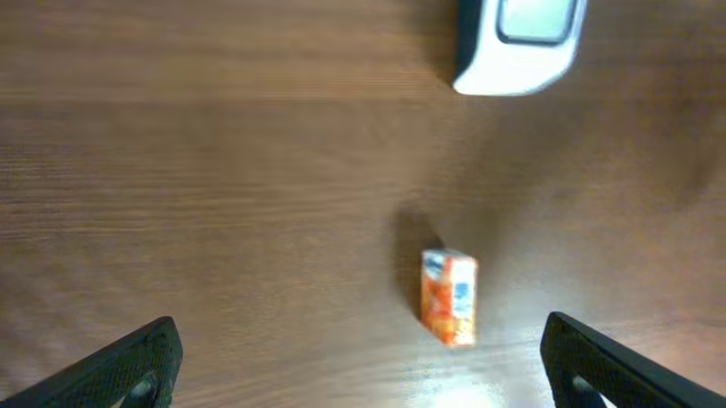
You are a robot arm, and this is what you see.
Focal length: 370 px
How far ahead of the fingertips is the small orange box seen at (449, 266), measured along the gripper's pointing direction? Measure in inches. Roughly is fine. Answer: Looks like 7 in.
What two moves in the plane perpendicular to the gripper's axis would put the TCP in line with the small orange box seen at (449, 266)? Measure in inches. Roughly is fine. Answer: In the gripper's frame, pointing the fingers straight at the small orange box seen at (449, 266) calls for a shift of 3 in right and 4 in down.
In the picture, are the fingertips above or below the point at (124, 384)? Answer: In the picture, the fingertips are above the point at (124, 384).
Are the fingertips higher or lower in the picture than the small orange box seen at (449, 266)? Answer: In the picture, the fingertips appear lower than the small orange box seen at (449, 266).
